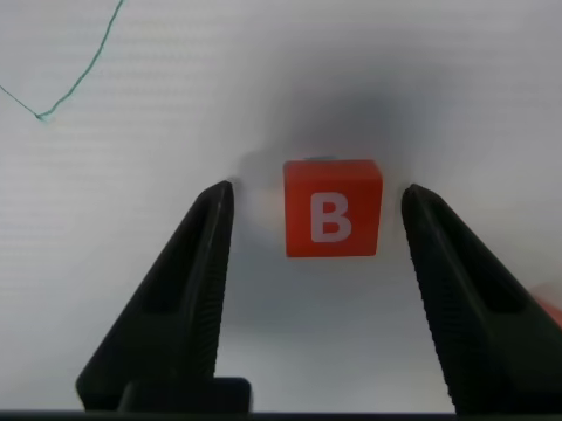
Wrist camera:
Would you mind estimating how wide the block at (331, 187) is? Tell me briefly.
The breadth of the block at (331, 187) is about 1.1 in.

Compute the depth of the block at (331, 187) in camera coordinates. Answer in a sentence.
By my estimate, the block at (331, 187) is 4.5 in from the camera.

